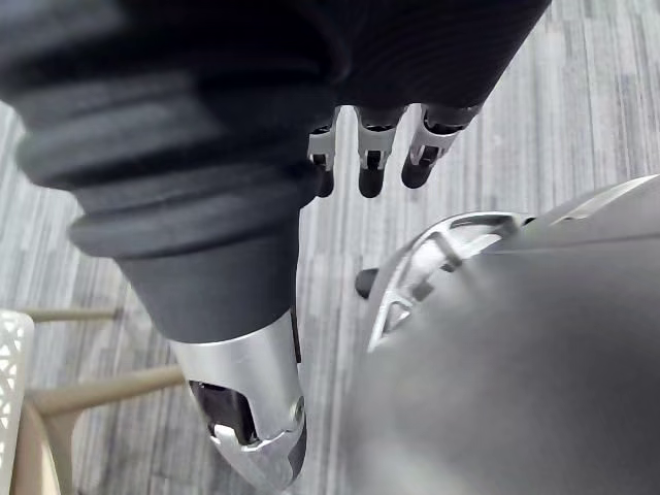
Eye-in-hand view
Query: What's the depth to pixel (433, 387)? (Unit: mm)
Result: 110 mm.
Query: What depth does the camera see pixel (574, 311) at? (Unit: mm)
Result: 87 mm.
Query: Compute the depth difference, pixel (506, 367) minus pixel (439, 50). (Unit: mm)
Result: 24 mm.
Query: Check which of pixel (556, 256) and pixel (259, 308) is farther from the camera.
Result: Pixel (556, 256).
